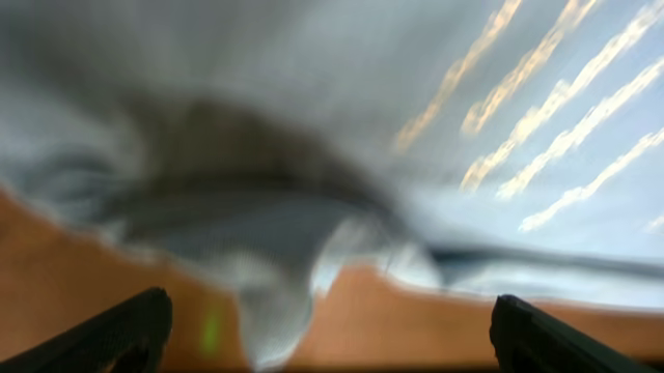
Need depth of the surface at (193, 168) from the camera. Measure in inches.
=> about 5.0 inches
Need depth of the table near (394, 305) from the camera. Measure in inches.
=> about 8.7 inches
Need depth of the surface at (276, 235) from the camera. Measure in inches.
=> about 5.2 inches
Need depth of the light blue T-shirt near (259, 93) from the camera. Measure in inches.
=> about 4.2 inches
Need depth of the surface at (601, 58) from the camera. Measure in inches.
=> about 4.2 inches
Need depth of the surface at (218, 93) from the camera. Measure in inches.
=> about 4.2 inches
